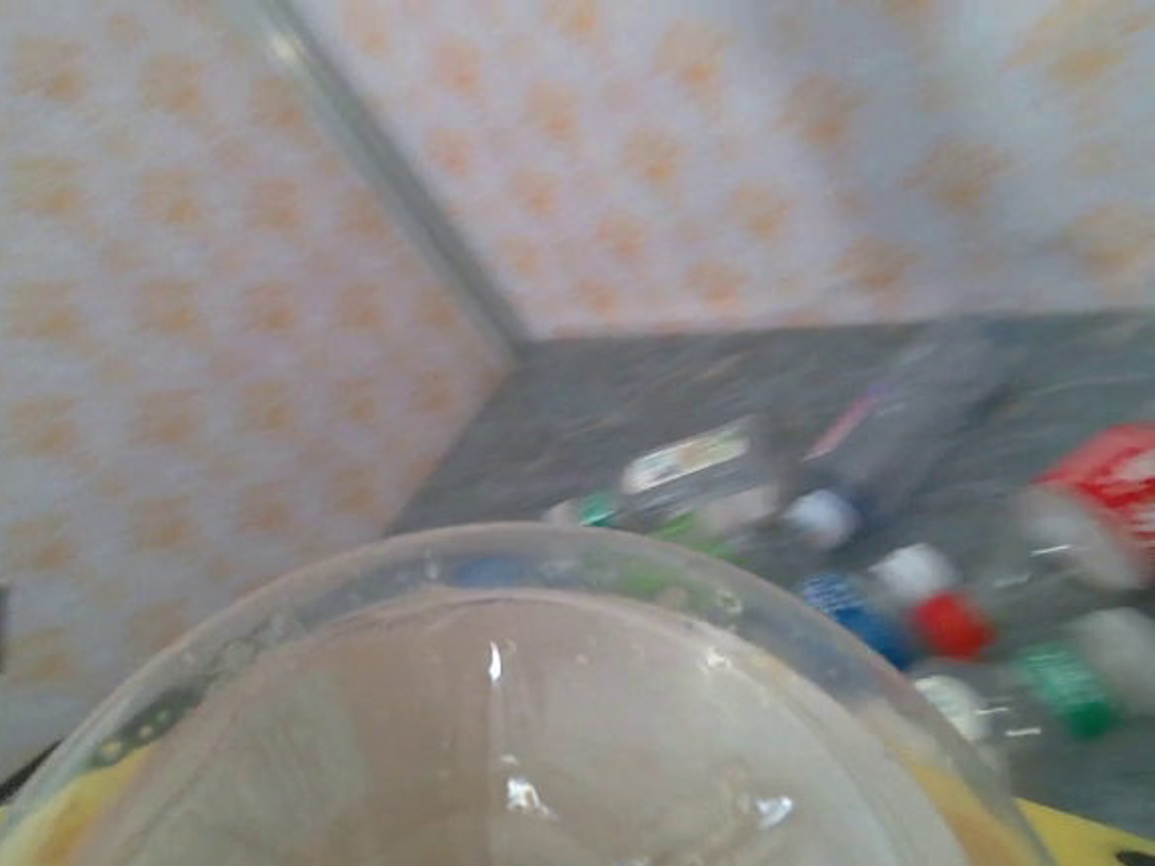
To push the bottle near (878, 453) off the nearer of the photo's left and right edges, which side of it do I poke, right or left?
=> left
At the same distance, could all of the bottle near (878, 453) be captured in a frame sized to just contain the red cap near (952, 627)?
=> no
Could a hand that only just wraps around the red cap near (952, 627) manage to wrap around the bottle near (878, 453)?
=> no
